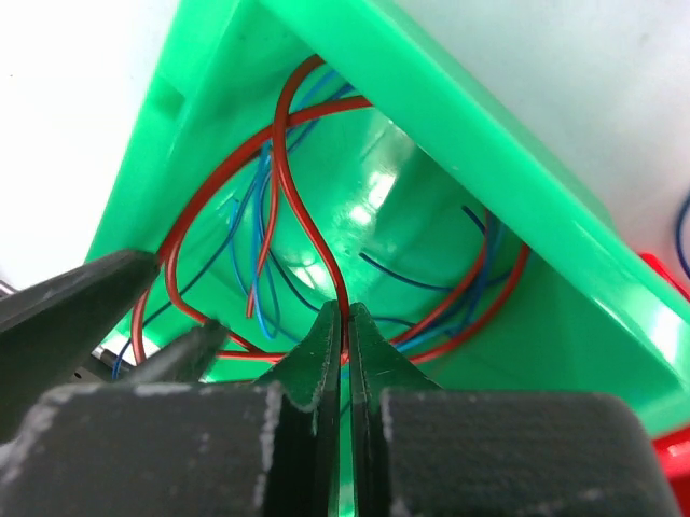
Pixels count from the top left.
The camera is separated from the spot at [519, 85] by 13.2 cm.
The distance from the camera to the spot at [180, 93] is 8.2 cm.
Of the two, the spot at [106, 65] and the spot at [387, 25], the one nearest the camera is the spot at [387, 25].
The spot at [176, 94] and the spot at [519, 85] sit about 10.3 cm from each other.
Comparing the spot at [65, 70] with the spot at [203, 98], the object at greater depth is the spot at [65, 70].
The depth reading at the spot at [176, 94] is 8.2 cm.
